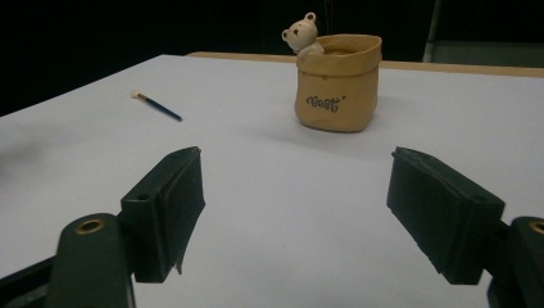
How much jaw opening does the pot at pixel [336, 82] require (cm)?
Approx. 7.3cm

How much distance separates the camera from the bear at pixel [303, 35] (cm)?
Approx. 24.0cm

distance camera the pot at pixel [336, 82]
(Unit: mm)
Approx. 244mm

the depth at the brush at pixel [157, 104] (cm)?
Approx. 40.2cm

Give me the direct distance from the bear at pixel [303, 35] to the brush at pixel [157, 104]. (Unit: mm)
Approx. 254mm

